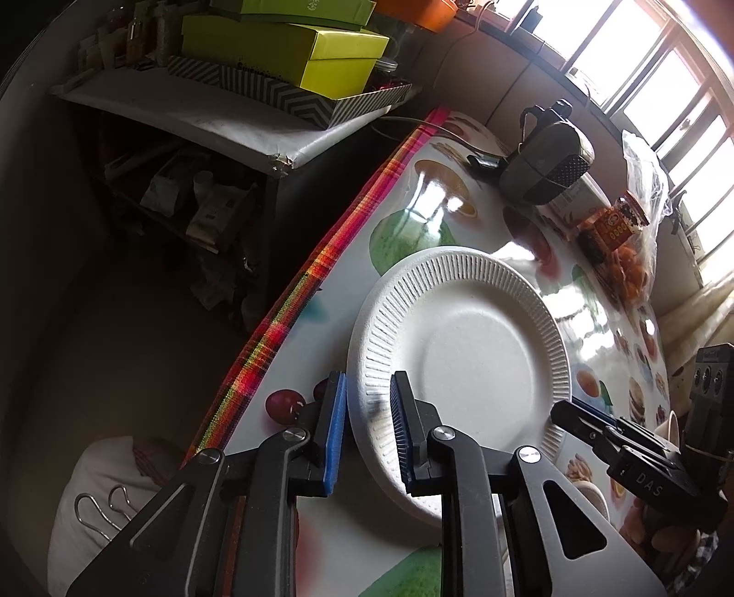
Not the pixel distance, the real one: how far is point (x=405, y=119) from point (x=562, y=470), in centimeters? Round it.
44 cm.
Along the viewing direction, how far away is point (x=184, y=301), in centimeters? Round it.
69 cm.
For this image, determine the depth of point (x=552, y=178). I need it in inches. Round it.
10 in.
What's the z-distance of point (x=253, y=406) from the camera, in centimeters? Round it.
12 cm.
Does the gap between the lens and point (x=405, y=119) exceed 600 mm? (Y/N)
N.
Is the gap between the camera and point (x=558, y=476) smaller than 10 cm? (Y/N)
Y.
